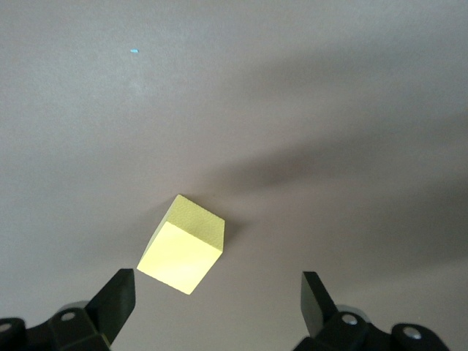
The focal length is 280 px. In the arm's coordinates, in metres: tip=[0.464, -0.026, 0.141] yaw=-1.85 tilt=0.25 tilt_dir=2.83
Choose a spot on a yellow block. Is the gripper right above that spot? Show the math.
Yellow block: pixel (184, 248)
Going straight down, the gripper lands at: (227, 190)
Error right in the image ≈ -0.039 m
Error up in the image ≈ -0.035 m
Image right, in the arm's axes = (cos(yaw), sin(yaw)) = (cos(-1.85), sin(-1.85)) = (-0.276, -0.961)
Image up, in the arm's axes = (-sin(yaw), cos(yaw)) = (0.961, -0.276)
Move = error right × image right + error up × image up = -0.039 × (-0.276, -0.961) + (-0.035) × (0.961, -0.276) = (-0.023, 0.047) m
New position = tip + move = (0.464, -0.026) + (-0.023, 0.047) = (0.441, 0.021) m
Length of the move = √((-0.023)² + 0.047²) = 0.052 m
Lined up (within 0.02 m)? 0.052 ≥ 0.02, so no
